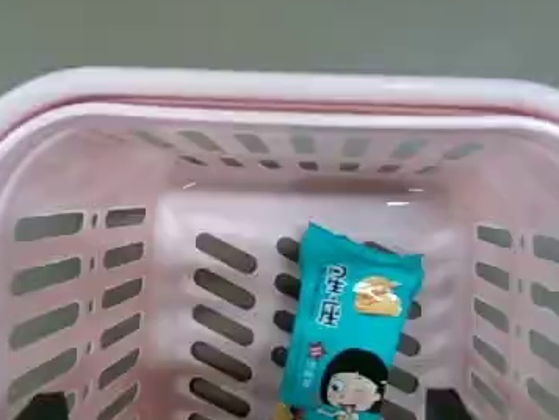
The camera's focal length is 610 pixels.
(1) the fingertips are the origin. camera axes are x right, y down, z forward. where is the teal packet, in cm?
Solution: (4.1, -0.7, 11.3)
